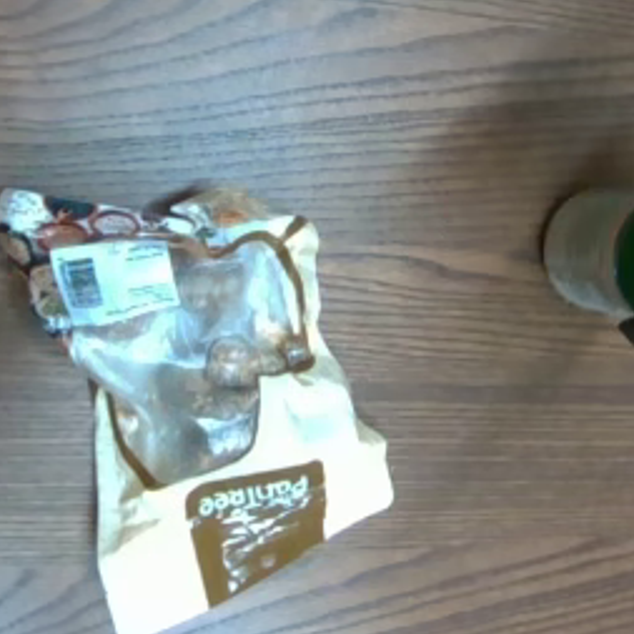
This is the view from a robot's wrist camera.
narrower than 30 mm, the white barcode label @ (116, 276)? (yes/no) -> No.
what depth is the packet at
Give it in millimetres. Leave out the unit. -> 370
